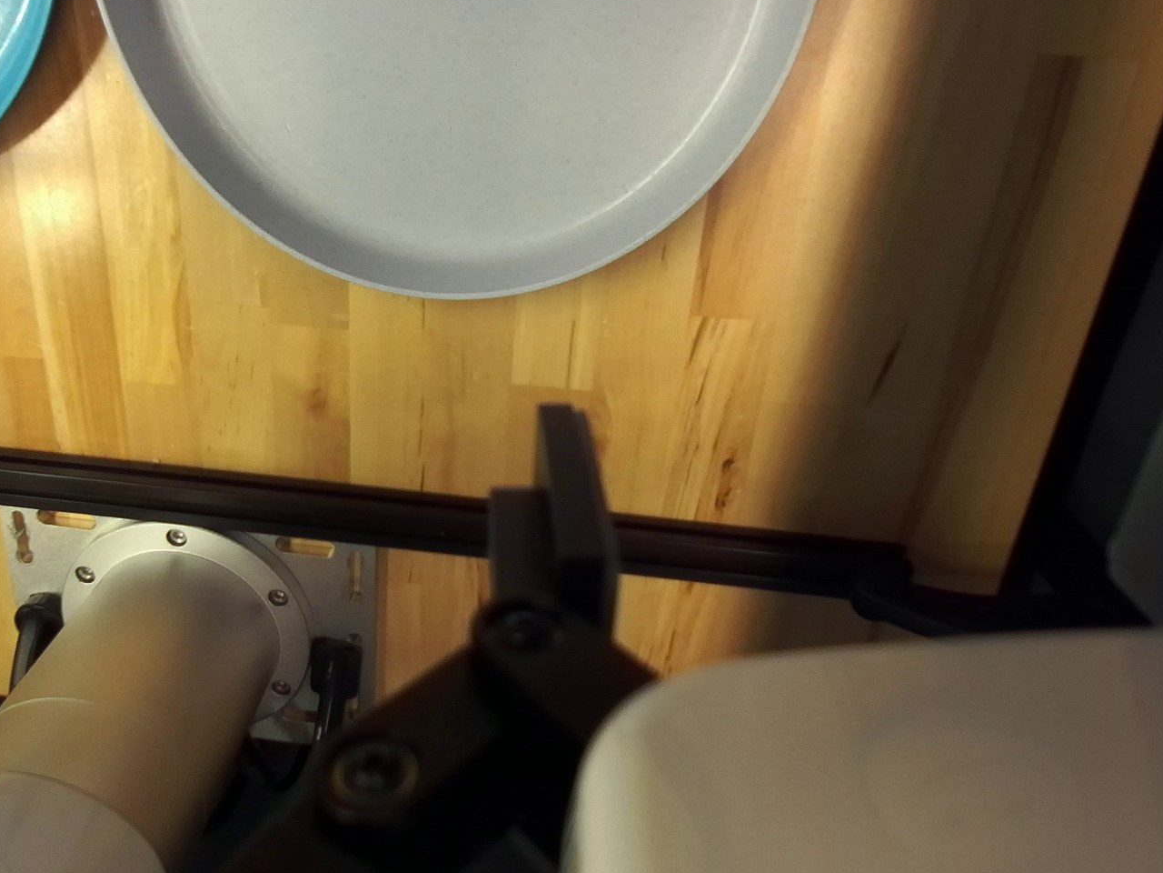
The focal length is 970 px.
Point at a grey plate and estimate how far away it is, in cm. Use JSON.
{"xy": [445, 123], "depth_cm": 36.6}
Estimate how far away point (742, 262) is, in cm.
38.2
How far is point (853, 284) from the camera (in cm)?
38.0
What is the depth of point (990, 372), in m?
0.39
